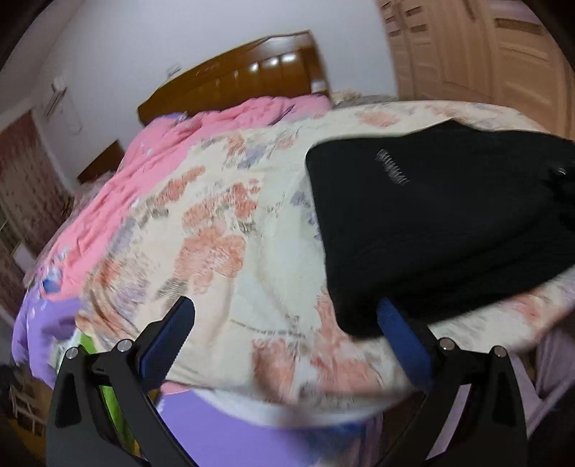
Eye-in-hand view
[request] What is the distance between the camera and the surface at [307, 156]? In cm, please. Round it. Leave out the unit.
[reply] 26
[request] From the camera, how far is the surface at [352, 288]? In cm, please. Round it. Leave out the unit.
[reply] 12
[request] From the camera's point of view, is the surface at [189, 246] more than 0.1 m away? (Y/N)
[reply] Y.
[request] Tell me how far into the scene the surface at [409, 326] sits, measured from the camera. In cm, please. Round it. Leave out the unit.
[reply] 8
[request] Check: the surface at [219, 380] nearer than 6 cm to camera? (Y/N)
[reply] N.
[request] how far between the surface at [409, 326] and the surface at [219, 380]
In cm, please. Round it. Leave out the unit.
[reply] 16
